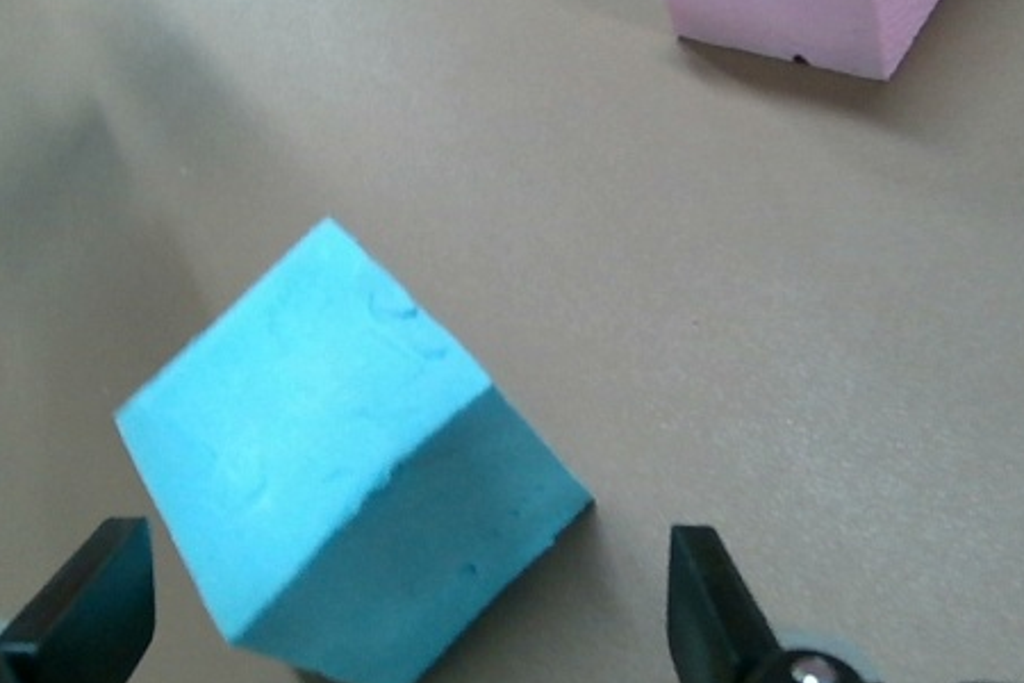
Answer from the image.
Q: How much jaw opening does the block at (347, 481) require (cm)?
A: 8.2
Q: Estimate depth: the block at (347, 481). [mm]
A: 149
